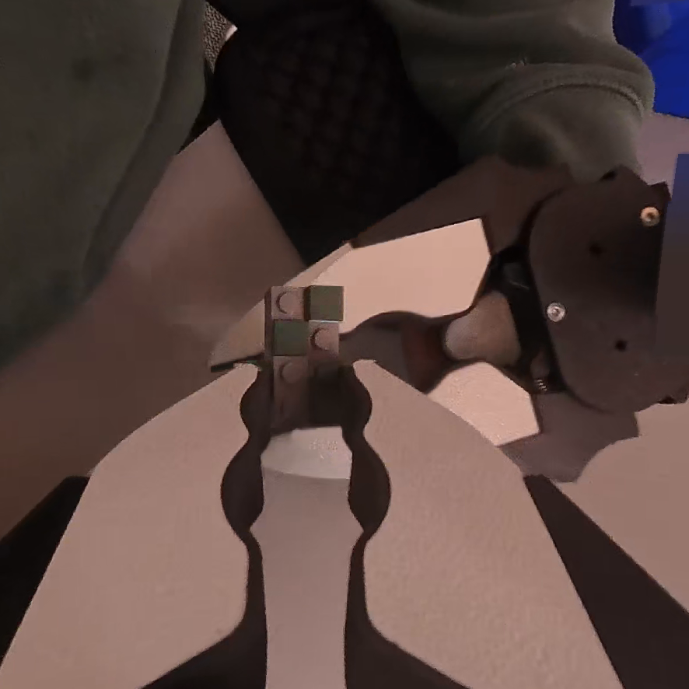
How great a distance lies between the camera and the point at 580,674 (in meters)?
0.065

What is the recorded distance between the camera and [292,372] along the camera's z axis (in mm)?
138

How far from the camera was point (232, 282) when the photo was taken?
309mm

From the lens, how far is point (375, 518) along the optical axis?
0.092 metres

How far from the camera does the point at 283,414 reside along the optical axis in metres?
0.137

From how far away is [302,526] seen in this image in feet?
0.913
